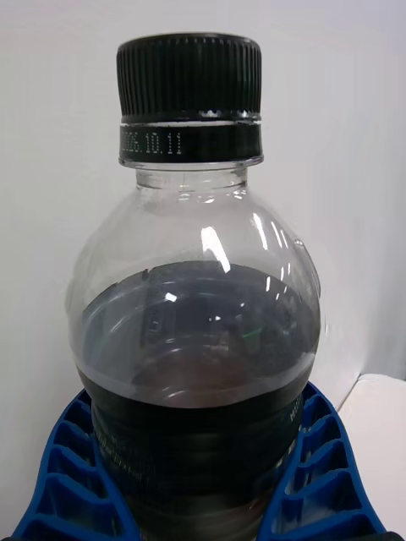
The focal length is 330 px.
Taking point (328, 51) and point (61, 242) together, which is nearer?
point (61, 242)

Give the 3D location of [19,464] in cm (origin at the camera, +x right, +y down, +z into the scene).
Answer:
(-9.6, 10.1, 17.3)

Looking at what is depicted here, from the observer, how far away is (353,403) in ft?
2.10

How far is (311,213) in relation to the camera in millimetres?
378

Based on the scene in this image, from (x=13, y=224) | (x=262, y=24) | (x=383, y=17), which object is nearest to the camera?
(x=13, y=224)

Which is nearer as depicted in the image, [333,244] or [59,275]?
[59,275]

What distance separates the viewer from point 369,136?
454 millimetres

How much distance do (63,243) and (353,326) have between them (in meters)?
0.53

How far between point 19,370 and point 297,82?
320 mm

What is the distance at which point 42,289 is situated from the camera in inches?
6.68

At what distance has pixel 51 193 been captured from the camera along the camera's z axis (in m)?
0.17

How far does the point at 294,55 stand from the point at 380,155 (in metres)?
0.28

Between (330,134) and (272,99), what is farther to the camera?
(330,134)

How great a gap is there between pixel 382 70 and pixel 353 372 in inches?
19.71

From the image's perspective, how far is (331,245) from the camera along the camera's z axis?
1.430ft

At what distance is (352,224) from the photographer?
0.47m

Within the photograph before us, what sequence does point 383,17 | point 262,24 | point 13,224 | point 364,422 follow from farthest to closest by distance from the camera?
point 364,422 > point 383,17 > point 262,24 > point 13,224

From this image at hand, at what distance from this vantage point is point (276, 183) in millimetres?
312

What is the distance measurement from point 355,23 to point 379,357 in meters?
0.67

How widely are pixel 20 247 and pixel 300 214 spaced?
11.13 inches

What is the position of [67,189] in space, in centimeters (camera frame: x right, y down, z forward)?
(-7.0, -4.3, 17.1)

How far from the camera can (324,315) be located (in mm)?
462

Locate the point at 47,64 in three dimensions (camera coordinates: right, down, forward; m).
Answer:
(-0.073, -0.098, 0.156)
